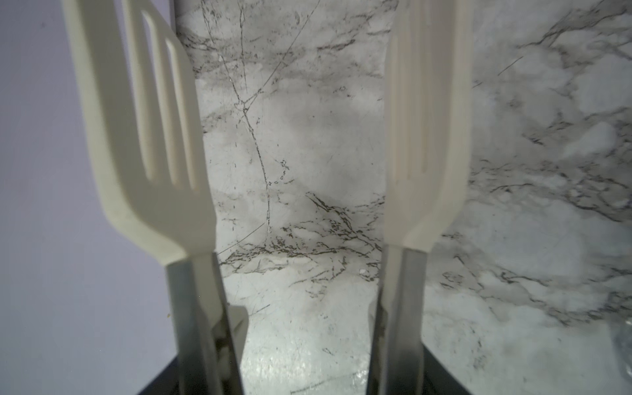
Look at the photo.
the surface at x=232, y=101 observed depth (centimetres): 17.4
viewer distance to the surface at x=331, y=308 (centimetres): 15.7
the surface at x=468, y=269 depth estimate (centimetres): 15.5
the surface at x=468, y=269 → the surface at x=232, y=101 length (centimetres): 21.0
the surface at x=537, y=18–the surface at x=214, y=158 distance (centimetres): 26.7
est. distance the surface at x=226, y=180 to the surface at x=557, y=92 (centimetres): 25.4
